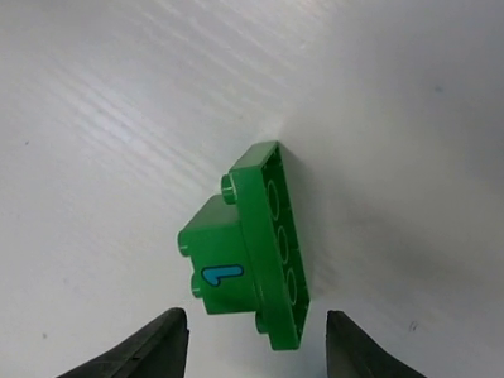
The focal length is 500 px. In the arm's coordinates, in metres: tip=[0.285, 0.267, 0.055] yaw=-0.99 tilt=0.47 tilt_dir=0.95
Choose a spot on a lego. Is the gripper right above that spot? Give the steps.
Lego: pixel (239, 240)
Spot straight below the gripper: (259, 308)
Offset right in the image ≈ -0.006 m
Offset up in the image ≈ 0.022 m
Image right, in the arm's axes = (cos(yaw), sin(yaw)) = (cos(-0.99), sin(-0.99)) = (0.549, -0.836)
Image up, in the arm's axes = (-sin(yaw), cos(yaw)) = (0.836, 0.549)
Move = offset right × image right + offset up × image up = -0.006 × (0.549, -0.836) + 0.022 × (0.836, 0.549) = (0.015, 0.017) m
Goal = tip + move = (0.285, 0.267) + (0.015, 0.017) = (0.300, 0.284) m
Length of the move = √(0.015² + 0.017²) = 0.023 m
Lined up (within 0.02 m)? 0.023 ≥ 0.02, so no
